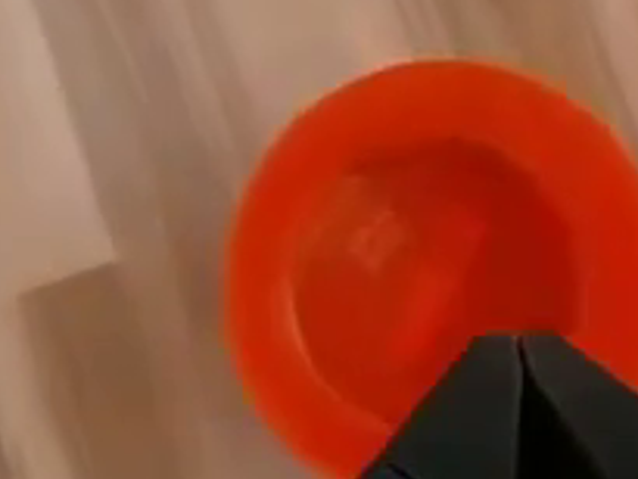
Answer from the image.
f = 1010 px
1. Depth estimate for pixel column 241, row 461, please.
~313 millimeters
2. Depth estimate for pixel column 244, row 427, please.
~313 millimeters
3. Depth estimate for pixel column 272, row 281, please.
~304 millimeters
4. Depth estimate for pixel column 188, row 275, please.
~315 millimeters
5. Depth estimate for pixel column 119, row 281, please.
~315 millimeters
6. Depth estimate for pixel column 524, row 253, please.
~307 millimeters
